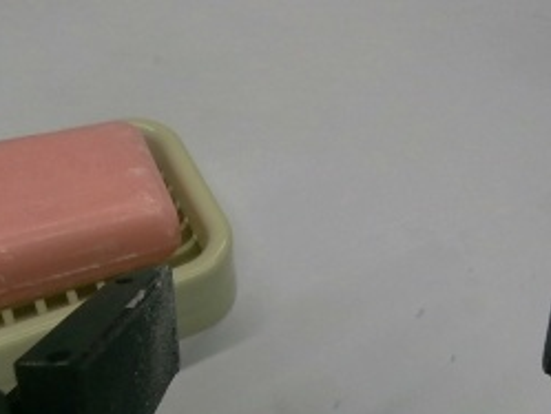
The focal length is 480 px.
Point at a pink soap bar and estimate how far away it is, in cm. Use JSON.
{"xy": [36, 215], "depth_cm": 14.3}
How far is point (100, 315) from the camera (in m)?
0.074
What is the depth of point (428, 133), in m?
0.269
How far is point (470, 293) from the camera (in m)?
0.209
